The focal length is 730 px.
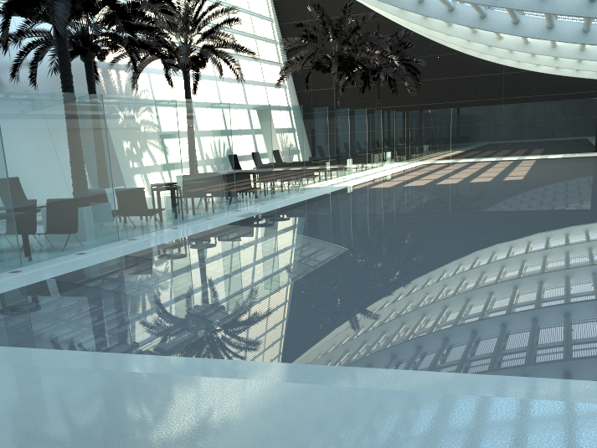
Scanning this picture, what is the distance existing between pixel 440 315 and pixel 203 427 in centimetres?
343

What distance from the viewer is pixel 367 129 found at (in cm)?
3270

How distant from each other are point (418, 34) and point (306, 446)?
40.4 m

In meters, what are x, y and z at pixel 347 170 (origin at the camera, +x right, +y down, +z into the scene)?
(1.87, -2.01, 29.56)

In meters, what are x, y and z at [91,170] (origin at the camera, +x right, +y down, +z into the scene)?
(-3.71, -0.95, 13.33)

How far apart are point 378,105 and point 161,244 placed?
28167 mm

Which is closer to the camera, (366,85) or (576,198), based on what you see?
(576,198)

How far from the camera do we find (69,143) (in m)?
12.8

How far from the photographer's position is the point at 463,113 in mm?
40691

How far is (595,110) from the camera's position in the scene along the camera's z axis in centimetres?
3866

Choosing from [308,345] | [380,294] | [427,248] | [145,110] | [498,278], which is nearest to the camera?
[308,345]

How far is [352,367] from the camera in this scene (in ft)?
18.5

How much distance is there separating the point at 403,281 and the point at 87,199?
6668 millimetres

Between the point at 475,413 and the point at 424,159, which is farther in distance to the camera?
the point at 424,159

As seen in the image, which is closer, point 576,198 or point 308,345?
point 308,345

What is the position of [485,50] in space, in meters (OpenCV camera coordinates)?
(8.22, -7.46, 34.93)

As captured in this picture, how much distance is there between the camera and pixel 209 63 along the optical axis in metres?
34.4

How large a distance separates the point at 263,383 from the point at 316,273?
4.63 meters

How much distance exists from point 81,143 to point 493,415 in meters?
10.3

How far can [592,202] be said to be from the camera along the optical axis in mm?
16641

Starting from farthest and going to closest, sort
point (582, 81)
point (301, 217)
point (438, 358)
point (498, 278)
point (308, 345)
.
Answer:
1. point (582, 81)
2. point (301, 217)
3. point (498, 278)
4. point (308, 345)
5. point (438, 358)

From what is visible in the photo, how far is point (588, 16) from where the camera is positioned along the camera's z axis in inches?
657

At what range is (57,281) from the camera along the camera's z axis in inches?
400
